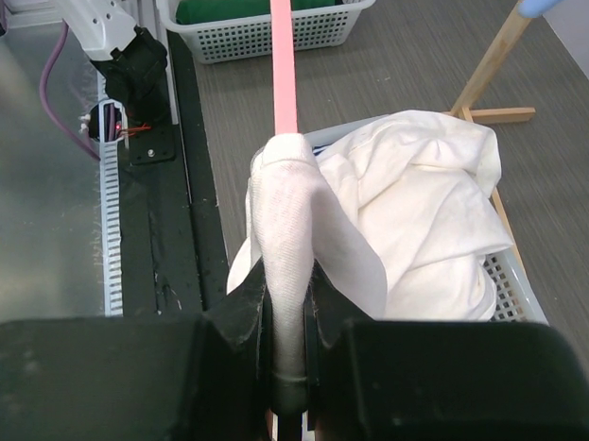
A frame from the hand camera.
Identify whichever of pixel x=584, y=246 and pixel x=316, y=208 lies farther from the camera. pixel x=584, y=246
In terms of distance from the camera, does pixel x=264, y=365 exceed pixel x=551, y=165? no
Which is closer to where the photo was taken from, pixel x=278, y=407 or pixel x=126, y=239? pixel x=278, y=407
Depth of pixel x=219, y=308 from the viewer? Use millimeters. 91 mm
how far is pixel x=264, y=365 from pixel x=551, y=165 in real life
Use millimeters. 677 mm
